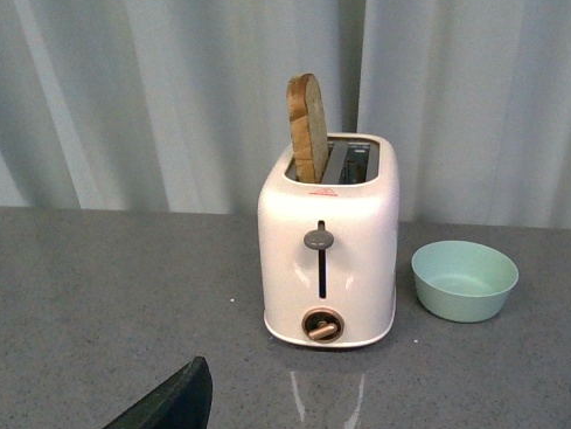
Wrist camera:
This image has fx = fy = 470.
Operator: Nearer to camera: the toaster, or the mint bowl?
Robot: the toaster
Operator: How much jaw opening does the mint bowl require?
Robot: 11.3 cm
